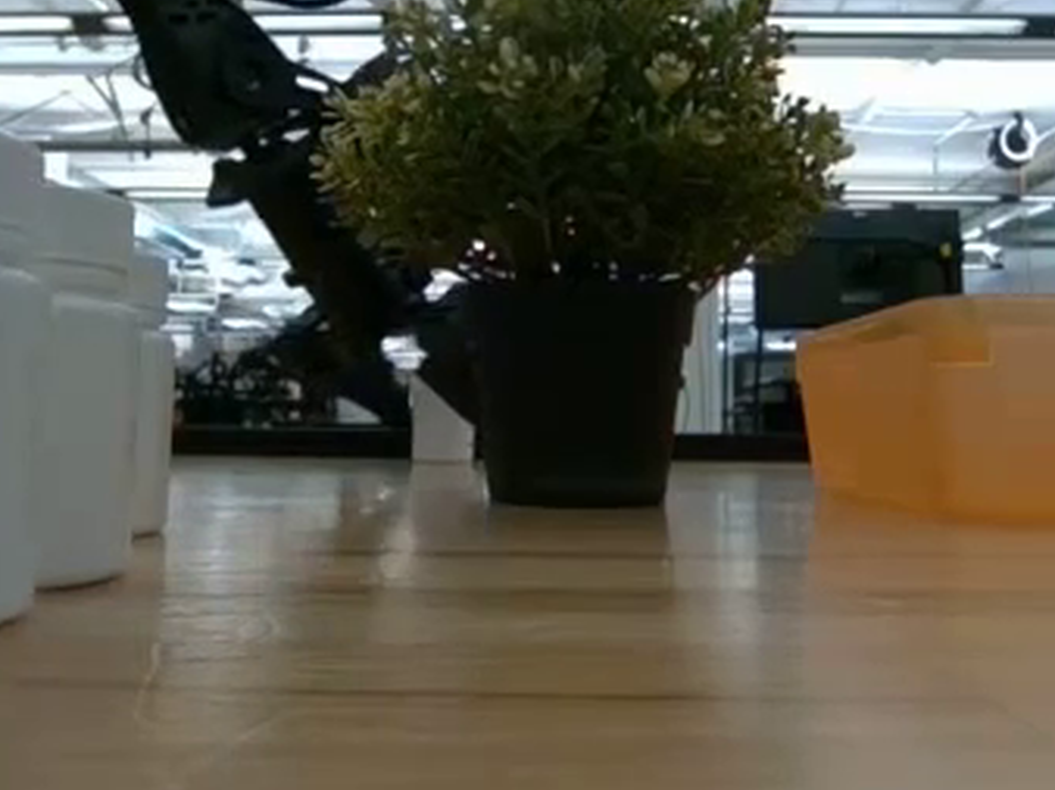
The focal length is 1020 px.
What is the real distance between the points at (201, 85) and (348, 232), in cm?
11.3
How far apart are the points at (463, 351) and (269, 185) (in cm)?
14.4
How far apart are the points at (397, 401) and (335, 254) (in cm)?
14.0
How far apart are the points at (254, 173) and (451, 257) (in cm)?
14.2
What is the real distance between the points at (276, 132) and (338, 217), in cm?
8.2
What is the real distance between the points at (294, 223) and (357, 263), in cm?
4.3
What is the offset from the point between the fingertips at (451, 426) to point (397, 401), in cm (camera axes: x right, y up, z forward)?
-3.8, 1.5, 1.7
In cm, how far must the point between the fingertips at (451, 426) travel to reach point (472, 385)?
6.1
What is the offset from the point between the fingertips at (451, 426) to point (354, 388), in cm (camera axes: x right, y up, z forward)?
-6.4, 2.5, -0.4
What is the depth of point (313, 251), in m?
0.596
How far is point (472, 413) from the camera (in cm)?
63.4
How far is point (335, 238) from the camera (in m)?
0.597
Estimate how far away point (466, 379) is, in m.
0.627
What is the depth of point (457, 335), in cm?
56.7
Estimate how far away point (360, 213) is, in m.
0.607
